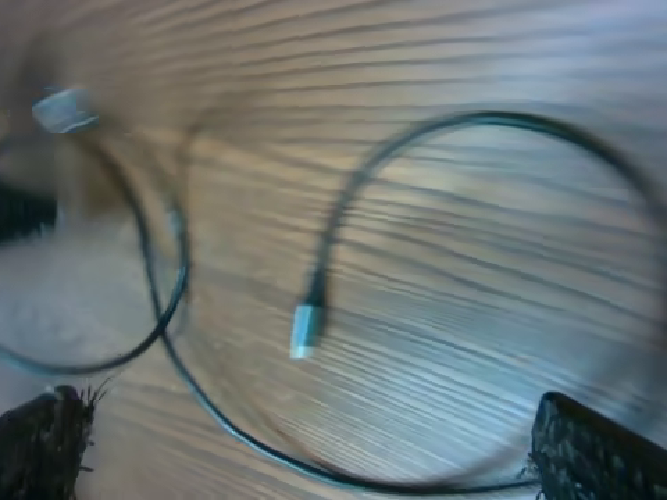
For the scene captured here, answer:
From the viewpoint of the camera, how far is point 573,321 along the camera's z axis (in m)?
0.168

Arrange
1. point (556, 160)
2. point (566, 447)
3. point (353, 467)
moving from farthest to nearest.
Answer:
point (353, 467) → point (556, 160) → point (566, 447)

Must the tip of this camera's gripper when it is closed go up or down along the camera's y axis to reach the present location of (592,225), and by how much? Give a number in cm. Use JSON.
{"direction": "up", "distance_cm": 4.3}

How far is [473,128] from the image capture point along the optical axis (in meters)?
0.170

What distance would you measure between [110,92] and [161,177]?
0.206ft

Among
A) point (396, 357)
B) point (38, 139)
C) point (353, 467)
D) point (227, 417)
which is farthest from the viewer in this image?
point (38, 139)

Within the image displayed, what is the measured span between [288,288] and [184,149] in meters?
0.096

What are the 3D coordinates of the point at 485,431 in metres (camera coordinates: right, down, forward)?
(0.065, 0.078, 0.195)

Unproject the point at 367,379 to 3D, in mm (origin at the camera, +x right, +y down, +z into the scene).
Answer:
(16, 63, 219)

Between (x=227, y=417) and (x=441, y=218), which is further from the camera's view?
(x=227, y=417)

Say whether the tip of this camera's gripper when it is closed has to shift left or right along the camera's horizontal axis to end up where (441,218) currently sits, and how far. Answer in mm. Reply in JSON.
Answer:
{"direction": "right", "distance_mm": 47}

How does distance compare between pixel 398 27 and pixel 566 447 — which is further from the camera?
pixel 398 27

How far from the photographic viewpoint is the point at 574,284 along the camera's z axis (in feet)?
0.541

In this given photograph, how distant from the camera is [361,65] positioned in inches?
7.28

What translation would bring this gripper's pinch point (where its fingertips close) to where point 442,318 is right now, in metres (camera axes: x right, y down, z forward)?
(0.050, -0.005, 0.098)

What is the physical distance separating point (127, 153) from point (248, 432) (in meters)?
0.185

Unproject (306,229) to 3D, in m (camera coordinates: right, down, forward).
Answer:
(-0.013, -0.010, 0.216)

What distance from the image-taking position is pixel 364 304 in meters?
0.210

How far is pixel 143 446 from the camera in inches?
13.12

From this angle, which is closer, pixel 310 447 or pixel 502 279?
pixel 502 279

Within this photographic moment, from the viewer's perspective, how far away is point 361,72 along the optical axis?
0.609ft

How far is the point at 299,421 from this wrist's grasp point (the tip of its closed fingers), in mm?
165

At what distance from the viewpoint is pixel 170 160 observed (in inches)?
9.88

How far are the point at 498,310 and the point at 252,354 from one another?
0.138 meters

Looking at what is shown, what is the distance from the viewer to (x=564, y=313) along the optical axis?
0.553 feet

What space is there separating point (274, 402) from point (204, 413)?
0.063m
